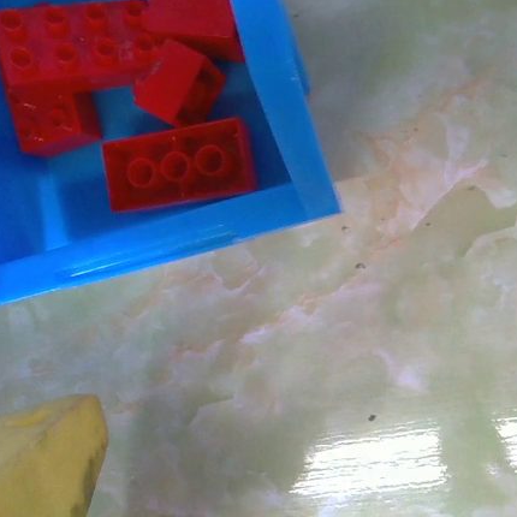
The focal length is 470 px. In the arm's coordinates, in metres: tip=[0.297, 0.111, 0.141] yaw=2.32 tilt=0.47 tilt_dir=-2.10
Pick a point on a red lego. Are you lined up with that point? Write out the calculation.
Red lego: pixel (195, 162)
Spot straight below the gripper: (353, 310)
Offset right in the picture ≈ -0.065 m
Offset up in the picture ≈ 0.068 m
Picture right, in the arm's axes = (cos(yaw), sin(yaw)) = (cos(2.32), sin(2.32)) = (-0.681, 0.732)
Picture up, in the arm's axes = (-sin(yaw), cos(yaw)) = (-0.732, -0.681)
Move = offset right * picture right + offset up * picture up = -0.065 * (-0.681, 0.732) + 0.068 * (-0.732, -0.681) = (-0.006, -0.094) m
Goal = tip + move = (0.297, 0.111) + (-0.006, -0.094) = (0.291, 0.017) m
Length of the move = sqrt((-0.006)^2 + (-0.094)^2) = 0.094 m
Lined up (within 0.02 m)? 0.094 >= 0.02, so no
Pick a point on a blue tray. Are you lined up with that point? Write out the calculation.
Blue tray: pixel (16, 225)
Spot straight below the gripper: (353, 310)
Offset right in the picture ≈ -0.143 m
Offset up in the picture ≈ 0.043 m
Picture right, in the arm's axes = (cos(yaw), sin(yaw)) = (cos(2.32), sin(2.32)) = (-0.681, 0.732)
Picture up, in the arm's axes = (-sin(yaw), cos(yaw)) = (-0.732, -0.681)
Move = offset right * picture right + offset up * picture up = -0.143 * (-0.681, 0.732) + 0.043 * (-0.732, -0.681) = (0.066, -0.134) m
Goal = tip + move = (0.297, 0.111) + (0.066, -0.134) = (0.363, -0.023) m
Length of the move = sqrt(0.066^2 + (-0.134)^2) = 0.149 m
Lined up (within 0.02 m)? 0.149 >= 0.02, so no
